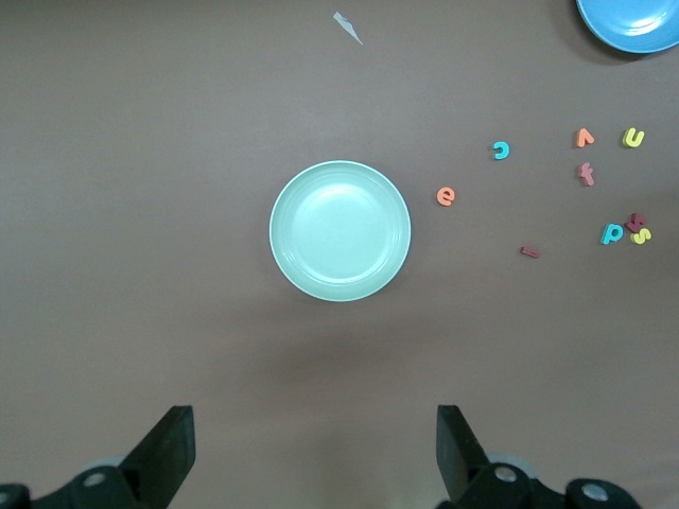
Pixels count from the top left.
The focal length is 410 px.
The camera depth at the surface at [622, 474] is 66.7cm.
From the lens, the surface at [184, 177] is about 58.3cm away.
The camera is separated from the surface at [268, 169] by 58.4cm.
The surface at [151, 304] appears at a camera distance of 60.9cm.
The distance between the lens and the surface at [136, 113] is 56.9cm.
The surface at [598, 283] lies at roughly 62.1cm from the camera.
Measured from the camera, the surface at [31, 446] is 63.8cm away.
